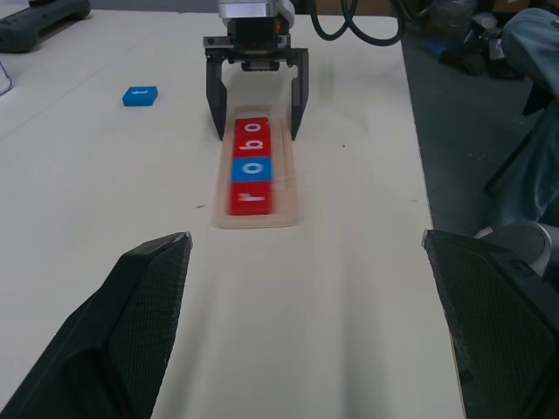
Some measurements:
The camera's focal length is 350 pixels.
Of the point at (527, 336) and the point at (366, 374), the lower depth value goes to the point at (527, 336).
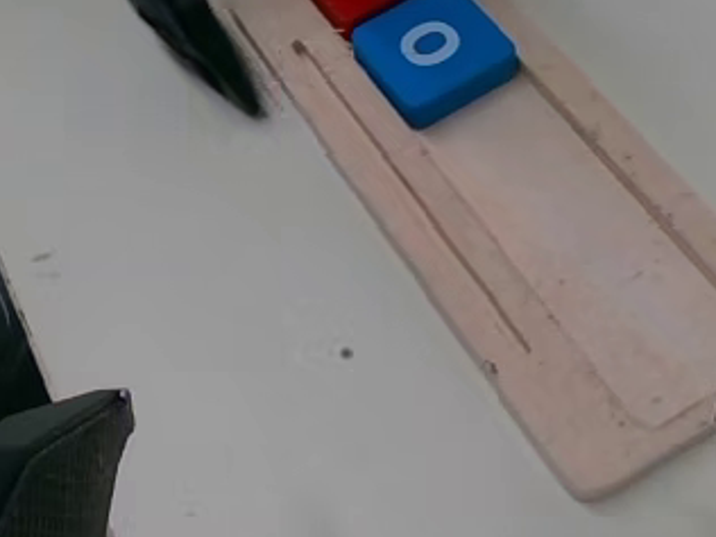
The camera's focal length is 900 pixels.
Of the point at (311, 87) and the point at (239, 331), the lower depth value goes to the point at (239, 331).
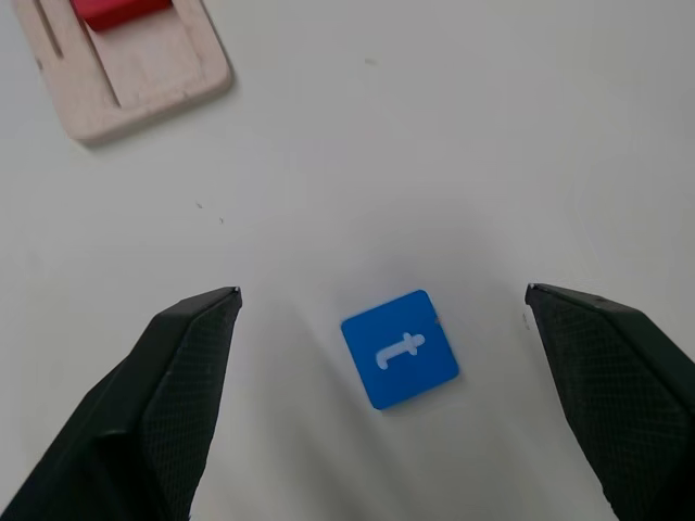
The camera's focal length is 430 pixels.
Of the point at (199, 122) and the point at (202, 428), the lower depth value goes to the point at (202, 428).
